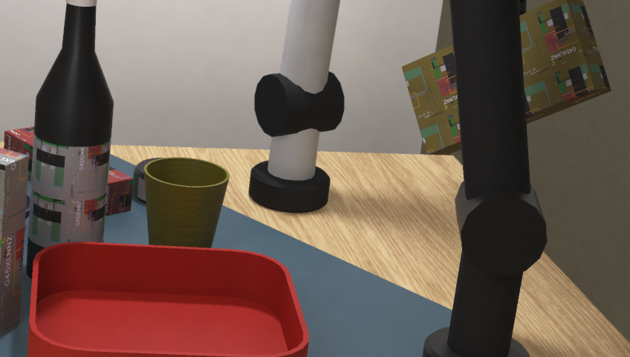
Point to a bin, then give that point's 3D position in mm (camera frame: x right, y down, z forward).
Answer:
(162, 303), at (-152, 124, 1510)

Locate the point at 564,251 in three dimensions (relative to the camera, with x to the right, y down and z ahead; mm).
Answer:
(569, 167, 3464)

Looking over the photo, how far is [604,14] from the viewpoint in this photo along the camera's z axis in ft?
19.322

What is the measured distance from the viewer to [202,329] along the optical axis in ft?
4.806

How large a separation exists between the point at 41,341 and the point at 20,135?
567mm

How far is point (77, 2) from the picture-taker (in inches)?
57.01

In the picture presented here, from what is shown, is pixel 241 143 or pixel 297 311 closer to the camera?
pixel 297 311

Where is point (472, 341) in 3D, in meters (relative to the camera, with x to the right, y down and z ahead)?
(0.144, 0.149, 1.393)

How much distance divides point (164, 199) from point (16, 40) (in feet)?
1.843

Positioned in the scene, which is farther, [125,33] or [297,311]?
[125,33]

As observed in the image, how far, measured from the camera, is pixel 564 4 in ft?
4.692

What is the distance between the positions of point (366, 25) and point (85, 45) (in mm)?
747

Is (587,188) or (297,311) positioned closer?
(297,311)

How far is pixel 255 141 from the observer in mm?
2166

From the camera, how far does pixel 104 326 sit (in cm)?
144.5

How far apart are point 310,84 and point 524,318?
15.00 inches

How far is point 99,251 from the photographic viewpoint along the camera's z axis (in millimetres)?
1504

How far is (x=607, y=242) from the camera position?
3555 mm
